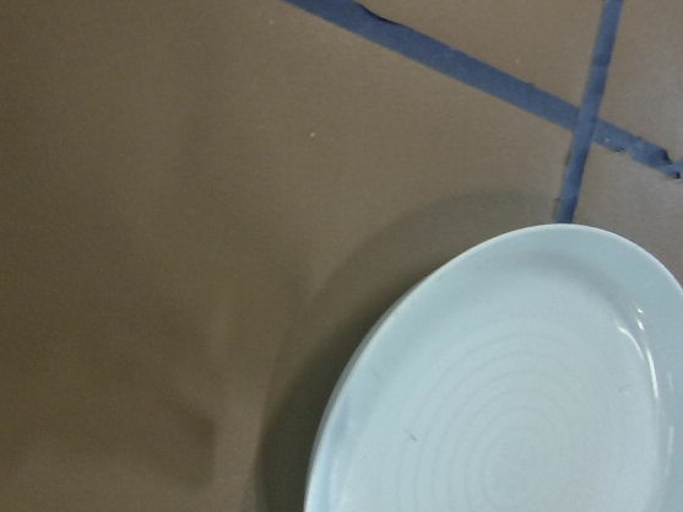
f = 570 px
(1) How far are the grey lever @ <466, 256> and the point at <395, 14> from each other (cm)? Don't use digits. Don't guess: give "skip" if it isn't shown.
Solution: skip
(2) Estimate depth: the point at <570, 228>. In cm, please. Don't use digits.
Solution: Twenty centimetres
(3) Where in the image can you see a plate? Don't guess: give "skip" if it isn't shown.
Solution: <515, 402>
